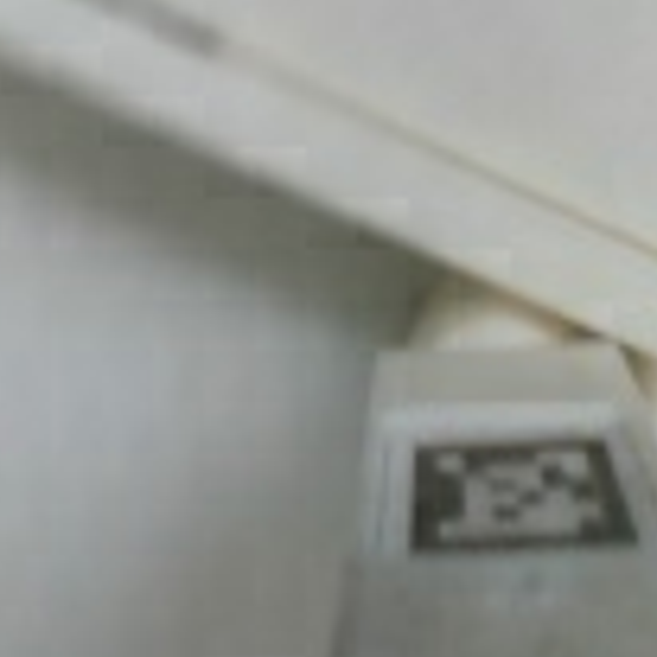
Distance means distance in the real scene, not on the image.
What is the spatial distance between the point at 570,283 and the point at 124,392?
0.07m

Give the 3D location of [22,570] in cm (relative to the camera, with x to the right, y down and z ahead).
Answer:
(-4.9, 2.2, 17.4)

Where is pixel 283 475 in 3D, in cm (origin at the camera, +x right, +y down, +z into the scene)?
(-0.7, 1.3, 16.4)

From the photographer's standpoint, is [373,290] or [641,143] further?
[373,290]

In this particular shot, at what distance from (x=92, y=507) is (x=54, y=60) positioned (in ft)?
0.16

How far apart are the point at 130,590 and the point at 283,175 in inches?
2.28

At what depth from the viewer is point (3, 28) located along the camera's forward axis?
0.14 meters

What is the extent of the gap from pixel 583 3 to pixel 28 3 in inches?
2.81

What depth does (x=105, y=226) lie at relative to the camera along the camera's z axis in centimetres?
16.5

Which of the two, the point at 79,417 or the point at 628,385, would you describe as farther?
the point at 79,417

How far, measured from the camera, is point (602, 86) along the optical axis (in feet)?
0.41

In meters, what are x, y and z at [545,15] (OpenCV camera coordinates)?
(0.027, -0.022, 0.124)

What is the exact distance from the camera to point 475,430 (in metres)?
0.10

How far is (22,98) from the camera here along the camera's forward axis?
16.5 cm

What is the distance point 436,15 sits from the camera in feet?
0.41

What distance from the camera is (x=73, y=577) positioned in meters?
0.17

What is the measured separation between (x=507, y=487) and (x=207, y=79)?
2.36 inches

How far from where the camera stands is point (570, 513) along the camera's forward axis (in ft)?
0.28

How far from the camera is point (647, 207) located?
12.4cm

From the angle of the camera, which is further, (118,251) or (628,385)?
(118,251)
